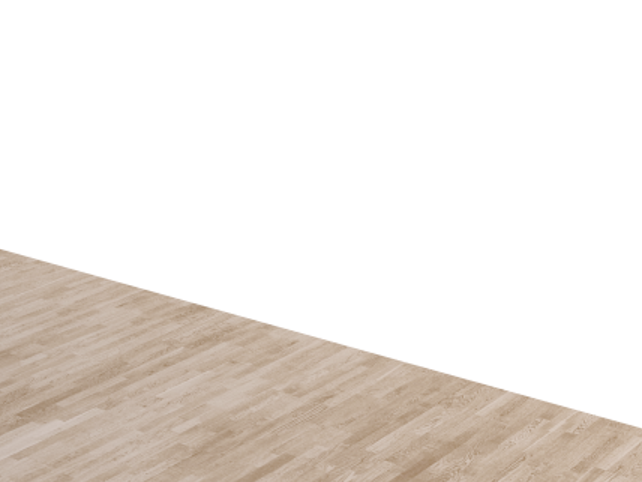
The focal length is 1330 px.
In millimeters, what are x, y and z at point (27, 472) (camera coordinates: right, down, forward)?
(-637, 502, 2829)

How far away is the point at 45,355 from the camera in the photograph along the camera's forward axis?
347cm

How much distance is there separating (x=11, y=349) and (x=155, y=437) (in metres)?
0.69

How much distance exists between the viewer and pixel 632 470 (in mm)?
2890

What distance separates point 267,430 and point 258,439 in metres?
0.05

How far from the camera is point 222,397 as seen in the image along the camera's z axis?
10.6 ft

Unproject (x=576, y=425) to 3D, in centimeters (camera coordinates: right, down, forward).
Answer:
(59, 43, 310)

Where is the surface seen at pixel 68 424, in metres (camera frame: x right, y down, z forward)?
(-0.59, 0.43, 3.06)

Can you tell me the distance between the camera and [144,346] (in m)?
3.54

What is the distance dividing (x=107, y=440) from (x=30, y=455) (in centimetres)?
18

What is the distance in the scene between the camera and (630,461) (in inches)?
115

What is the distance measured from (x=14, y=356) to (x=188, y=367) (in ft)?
1.55

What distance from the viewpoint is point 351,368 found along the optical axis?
11.2ft

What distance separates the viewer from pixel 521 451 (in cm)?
297

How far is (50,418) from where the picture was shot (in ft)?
10.2

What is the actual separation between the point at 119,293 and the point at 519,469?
4.93 feet

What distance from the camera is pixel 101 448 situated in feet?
9.66
